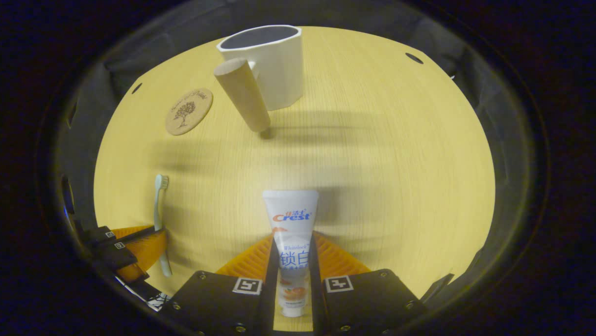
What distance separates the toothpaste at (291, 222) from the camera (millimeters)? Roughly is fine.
126 mm.

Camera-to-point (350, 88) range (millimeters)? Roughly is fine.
173 mm.

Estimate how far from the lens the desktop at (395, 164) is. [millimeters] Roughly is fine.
149 mm.

